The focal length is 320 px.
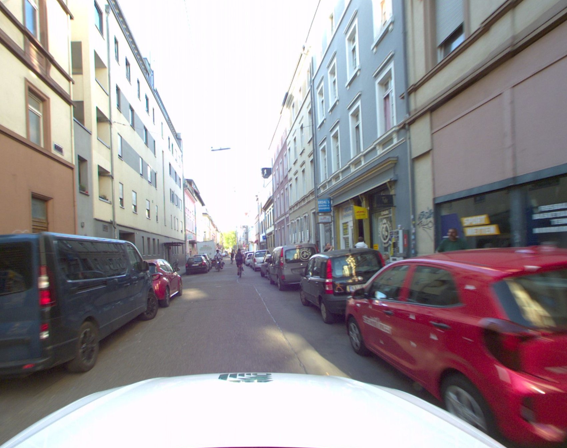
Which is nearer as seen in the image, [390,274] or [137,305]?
[390,274]

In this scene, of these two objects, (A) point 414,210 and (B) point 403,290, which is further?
(A) point 414,210

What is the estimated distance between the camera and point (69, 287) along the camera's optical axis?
3.84 metres

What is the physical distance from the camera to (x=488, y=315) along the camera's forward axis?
2.48 metres

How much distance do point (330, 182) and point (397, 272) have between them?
14.5 metres

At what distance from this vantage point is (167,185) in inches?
1278

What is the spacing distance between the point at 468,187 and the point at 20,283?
29.0ft

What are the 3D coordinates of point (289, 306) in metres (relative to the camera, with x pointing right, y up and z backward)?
(0.14, -2.29, -9.06)

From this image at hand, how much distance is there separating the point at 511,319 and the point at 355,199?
12.6m

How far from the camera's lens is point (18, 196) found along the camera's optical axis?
28.6 ft

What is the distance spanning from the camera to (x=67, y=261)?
3.84 m

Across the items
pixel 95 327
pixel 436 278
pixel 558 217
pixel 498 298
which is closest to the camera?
pixel 498 298

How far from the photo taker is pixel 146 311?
7453 millimetres

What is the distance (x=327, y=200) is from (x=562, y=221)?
467 inches

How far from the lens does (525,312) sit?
2423mm

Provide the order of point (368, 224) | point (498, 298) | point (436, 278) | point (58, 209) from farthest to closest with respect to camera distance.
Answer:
point (368, 224), point (58, 209), point (436, 278), point (498, 298)

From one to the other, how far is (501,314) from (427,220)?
299 inches

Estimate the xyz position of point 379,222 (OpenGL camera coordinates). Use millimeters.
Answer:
(3683, 2, -13444)

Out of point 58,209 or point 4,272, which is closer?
point 4,272

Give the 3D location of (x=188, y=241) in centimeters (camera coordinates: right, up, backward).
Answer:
(-1411, -254, -4626)

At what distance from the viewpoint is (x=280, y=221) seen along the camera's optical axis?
36.4 metres

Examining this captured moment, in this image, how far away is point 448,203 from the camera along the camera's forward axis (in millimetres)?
9201

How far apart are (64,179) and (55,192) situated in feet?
2.88
